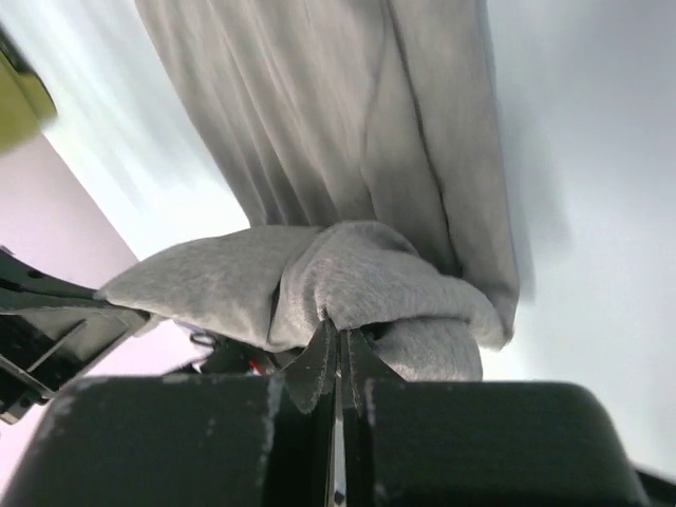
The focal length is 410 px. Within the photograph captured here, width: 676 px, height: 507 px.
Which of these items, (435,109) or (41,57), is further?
(41,57)

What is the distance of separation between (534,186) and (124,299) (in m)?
0.239

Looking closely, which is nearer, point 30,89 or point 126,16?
point 126,16

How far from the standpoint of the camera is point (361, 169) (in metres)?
0.232

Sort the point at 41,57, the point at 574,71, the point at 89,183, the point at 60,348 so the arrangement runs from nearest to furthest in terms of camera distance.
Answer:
the point at 574,71 → the point at 60,348 → the point at 41,57 → the point at 89,183

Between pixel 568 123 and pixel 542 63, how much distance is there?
0.091 feet

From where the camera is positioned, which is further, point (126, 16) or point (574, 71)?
point (126, 16)

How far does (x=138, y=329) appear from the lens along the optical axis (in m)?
0.266

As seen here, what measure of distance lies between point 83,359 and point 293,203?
0.174 meters

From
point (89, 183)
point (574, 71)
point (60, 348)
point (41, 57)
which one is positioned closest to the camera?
point (574, 71)

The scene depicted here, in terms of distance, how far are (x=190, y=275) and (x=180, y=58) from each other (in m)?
0.152

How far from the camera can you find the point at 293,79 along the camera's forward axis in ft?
0.719

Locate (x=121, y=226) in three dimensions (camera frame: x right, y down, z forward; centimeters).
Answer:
(-41.5, -5.6, 74.5)

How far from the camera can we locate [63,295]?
25.3cm

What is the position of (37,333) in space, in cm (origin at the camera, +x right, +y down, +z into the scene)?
(-18.9, 4.6, 24.4)

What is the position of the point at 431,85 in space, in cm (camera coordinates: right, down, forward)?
(3.7, -7.5, 18.0)

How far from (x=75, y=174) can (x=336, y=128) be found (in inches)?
27.18

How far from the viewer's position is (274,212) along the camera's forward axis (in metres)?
0.327

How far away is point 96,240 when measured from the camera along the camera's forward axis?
76.0 centimetres

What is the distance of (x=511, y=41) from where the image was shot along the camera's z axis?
16.6 centimetres

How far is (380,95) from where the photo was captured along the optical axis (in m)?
0.197

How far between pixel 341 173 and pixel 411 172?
4.9cm

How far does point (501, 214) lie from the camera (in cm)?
20.4
